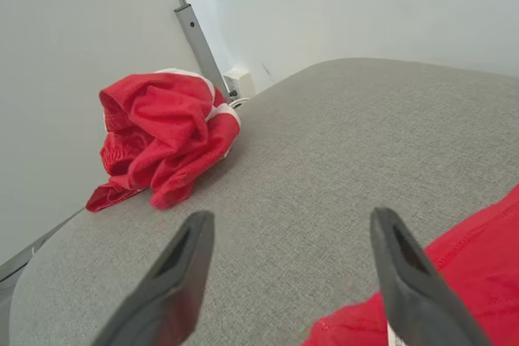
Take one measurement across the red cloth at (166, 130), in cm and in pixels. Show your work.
True span ~ 12.4 cm
Edges: (158, 207), (174, 69)
Apparent span = sqrt((174 - 158)**2 + (207 - 69)**2) = 139 px
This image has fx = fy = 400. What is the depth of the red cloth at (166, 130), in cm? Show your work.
Distance from the camera = focal length * true span / apparent span = 400 * 12.4 / 139 = 35.7 cm
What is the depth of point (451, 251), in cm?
21.1
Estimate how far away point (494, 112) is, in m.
0.31
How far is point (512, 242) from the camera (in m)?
0.20
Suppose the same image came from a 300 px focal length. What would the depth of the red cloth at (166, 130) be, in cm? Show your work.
Distance from the camera = focal length * true span / apparent span = 300 * 12.4 / 139 = 26.8 cm
